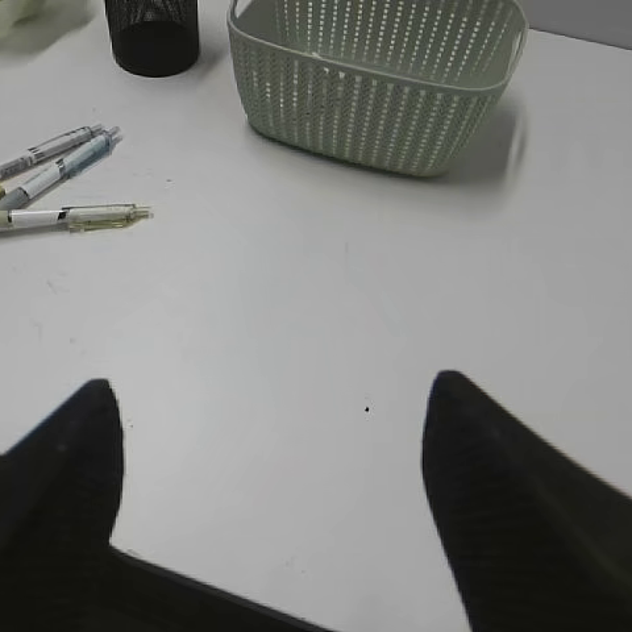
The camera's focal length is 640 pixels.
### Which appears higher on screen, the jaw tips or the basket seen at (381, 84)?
the basket seen at (381, 84)

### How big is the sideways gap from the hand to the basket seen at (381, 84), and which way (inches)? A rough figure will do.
right 3 in

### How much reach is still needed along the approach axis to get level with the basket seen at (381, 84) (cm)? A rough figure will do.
35 cm

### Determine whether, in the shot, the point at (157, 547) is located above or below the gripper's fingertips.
below

